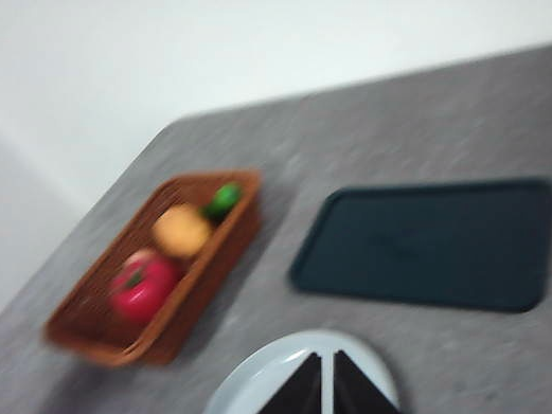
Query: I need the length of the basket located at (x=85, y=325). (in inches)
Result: 11.2 in
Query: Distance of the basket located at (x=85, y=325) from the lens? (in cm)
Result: 60.7 cm
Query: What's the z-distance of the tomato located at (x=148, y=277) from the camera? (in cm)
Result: 53.7 cm
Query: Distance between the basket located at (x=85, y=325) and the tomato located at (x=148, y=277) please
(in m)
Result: 0.142 m
